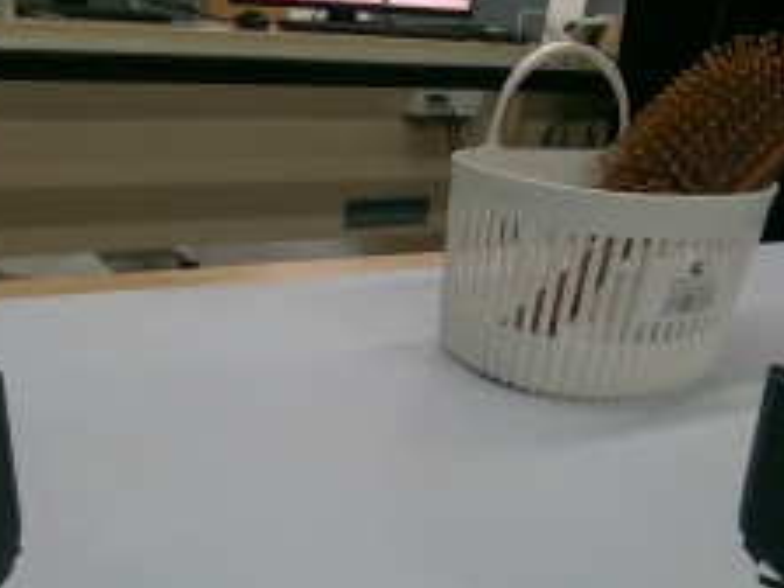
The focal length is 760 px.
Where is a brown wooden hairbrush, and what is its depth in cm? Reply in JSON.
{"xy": [736, 113], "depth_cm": 38.3}
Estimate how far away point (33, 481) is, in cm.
28.0
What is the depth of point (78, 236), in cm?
148.8
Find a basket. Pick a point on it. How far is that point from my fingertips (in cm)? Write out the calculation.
Where the fingertips would meet: at (363, 400), depth ≈ 11.4 cm
Basket: at (593, 274), depth ≈ 33.4 cm
Forward = object depth − fingertip depth = 33.4 − 11.4 = 22.0 cm
Right of the fingertips ≈ 12.0 cm
Down from the fingertips ≈ -4.1 cm
Straight-line distance = √(forward² + right² + down²) = √(22.0² + 12.0² + (-4.1)²) = 25.4 cm
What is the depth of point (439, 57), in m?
1.478
